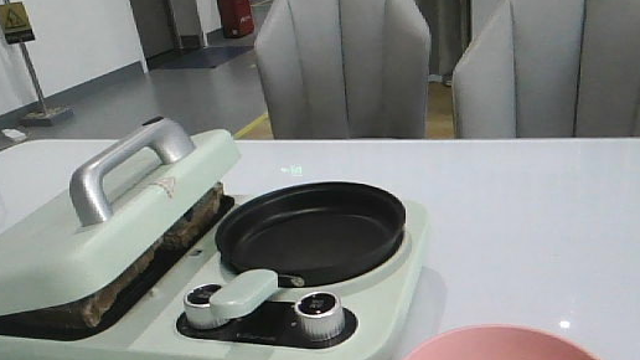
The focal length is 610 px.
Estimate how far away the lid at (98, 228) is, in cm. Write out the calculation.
Physical span ≈ 6.8 cm
Endpoints: (69, 191), (128, 265)
Span in pixels = √((128 - 69)² + (265 - 191)²) = 95 px
Depth = focal length · physical span / span in pixels = 610 · 6.8 / 95 = 43.7 cm
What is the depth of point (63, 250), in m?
0.41
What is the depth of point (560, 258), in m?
0.58
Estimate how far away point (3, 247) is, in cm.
47.0
